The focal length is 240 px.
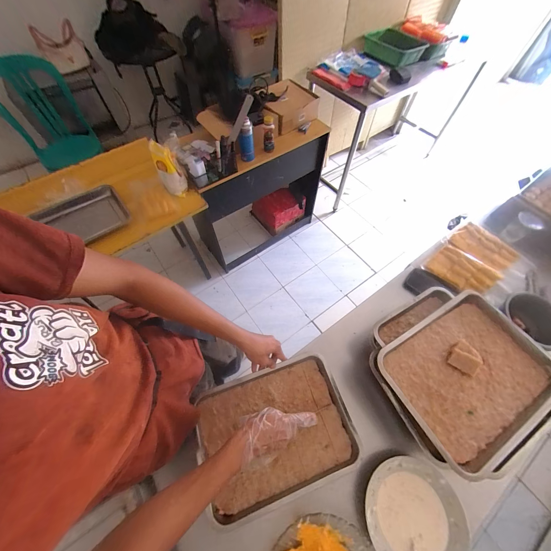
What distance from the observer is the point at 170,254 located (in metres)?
1.720

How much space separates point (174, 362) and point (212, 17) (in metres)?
2.712

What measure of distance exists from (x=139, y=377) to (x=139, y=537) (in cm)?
21.2

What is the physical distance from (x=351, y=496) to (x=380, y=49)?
2249 mm

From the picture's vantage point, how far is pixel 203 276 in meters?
1.694

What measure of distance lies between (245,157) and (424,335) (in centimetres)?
101.7

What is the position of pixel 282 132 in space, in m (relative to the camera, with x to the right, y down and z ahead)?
(0.040, -0.772, 1.276)

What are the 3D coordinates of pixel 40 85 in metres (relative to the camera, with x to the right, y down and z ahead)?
(-1.392, -1.124, 1.404)

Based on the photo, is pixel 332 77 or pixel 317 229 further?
pixel 317 229

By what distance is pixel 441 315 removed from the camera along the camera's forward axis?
1.869 feet

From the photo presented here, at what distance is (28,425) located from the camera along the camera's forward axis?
0.203m

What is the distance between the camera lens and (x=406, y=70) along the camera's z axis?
4.856ft

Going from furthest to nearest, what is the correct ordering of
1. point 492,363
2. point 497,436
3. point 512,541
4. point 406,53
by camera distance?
point 406,53
point 512,541
point 492,363
point 497,436

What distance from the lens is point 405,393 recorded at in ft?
1.641

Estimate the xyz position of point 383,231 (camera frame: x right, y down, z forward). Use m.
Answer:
(0.884, -0.365, 1.946)

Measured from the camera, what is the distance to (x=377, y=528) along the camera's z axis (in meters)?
0.471

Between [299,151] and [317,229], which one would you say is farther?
[317,229]

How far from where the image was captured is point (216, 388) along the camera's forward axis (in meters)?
0.577

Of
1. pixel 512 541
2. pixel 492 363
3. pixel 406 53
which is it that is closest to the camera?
pixel 492 363

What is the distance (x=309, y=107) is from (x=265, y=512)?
1.580 metres

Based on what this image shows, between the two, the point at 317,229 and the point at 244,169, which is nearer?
the point at 244,169

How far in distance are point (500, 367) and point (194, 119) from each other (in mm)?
2882

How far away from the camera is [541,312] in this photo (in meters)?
0.613
